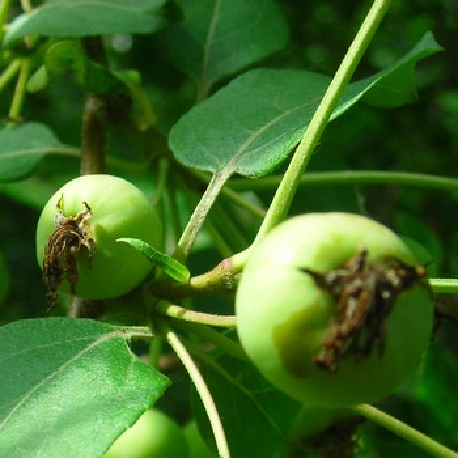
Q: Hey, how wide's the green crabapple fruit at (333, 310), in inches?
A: Maybe 0.9 inches.
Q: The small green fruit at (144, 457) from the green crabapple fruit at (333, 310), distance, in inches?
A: Somewhere around 3.1 inches.
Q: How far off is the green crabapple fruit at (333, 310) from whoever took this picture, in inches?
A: Depth: 6.5 inches.
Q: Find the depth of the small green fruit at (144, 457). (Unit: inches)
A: Roughly 9.4 inches from the viewpoint.
